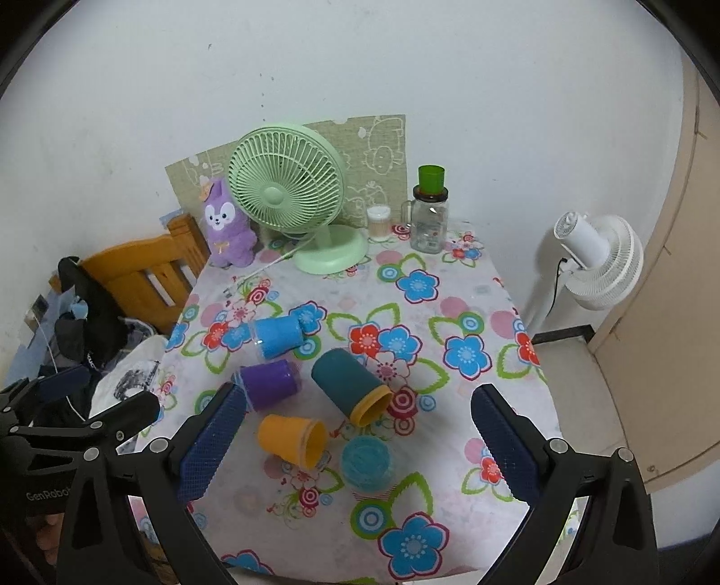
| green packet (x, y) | no green packet visible |
| light blue cup position in the image | (276, 336) |
| the spot at pixel (281, 353) camera distance | 17.2 inches |
| proximity winner the spot at pixel (528, 338) vs the spot at pixel (386, 432) | the spot at pixel (386, 432) |
